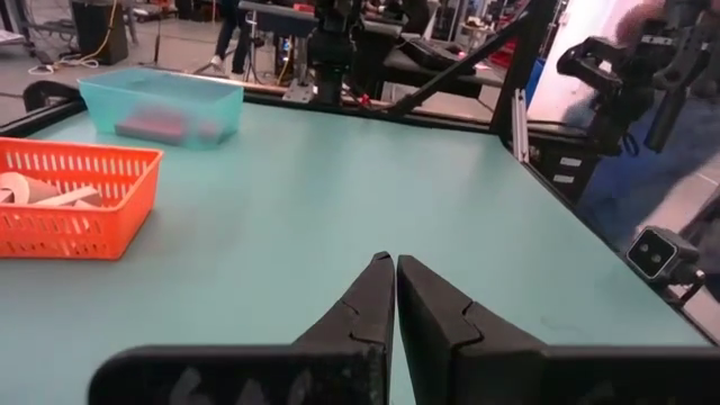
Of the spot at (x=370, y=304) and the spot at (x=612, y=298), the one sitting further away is the spot at (x=612, y=298).
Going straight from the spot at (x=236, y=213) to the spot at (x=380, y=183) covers 0.213 meters.
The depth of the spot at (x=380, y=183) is 0.540 meters.
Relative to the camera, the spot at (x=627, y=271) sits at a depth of 0.442 meters.
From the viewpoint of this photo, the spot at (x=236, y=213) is 0.419 meters away.
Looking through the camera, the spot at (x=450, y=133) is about 0.791 meters away.
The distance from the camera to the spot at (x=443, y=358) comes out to 0.065 meters.
